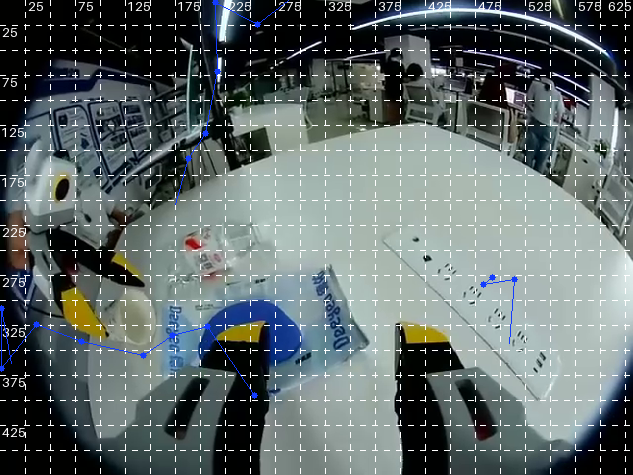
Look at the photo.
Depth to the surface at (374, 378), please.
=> Approx. 0.141 m.
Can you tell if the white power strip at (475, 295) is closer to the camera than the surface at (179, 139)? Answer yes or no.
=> Yes.
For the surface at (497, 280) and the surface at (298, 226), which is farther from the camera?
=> The surface at (298, 226).
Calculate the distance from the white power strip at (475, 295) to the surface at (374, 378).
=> Approx. 0.140 m.
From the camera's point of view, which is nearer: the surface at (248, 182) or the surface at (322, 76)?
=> The surface at (248, 182).
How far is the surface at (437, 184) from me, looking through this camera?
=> Approx. 0.359 m.
